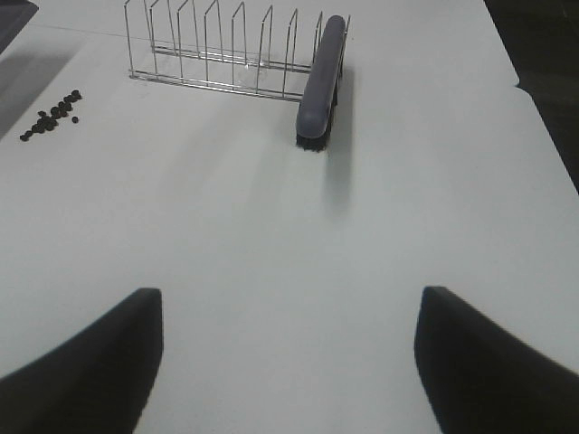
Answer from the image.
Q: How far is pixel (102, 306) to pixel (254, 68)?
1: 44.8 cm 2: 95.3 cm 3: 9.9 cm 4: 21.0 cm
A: 1
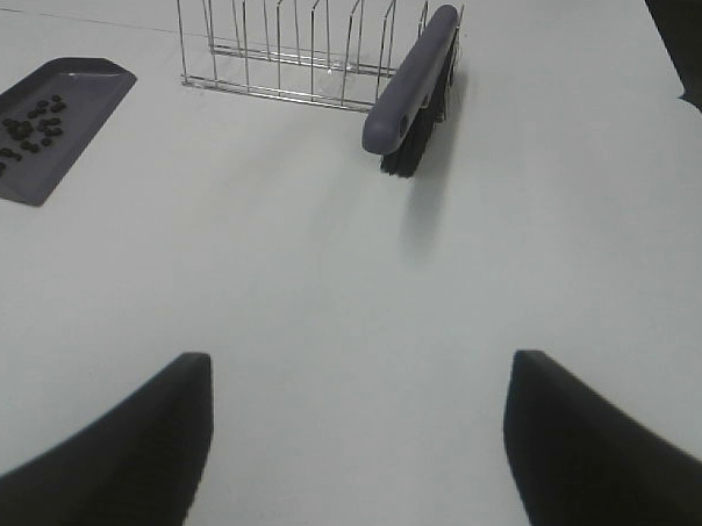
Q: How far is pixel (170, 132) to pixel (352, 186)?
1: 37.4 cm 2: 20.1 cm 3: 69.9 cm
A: 2
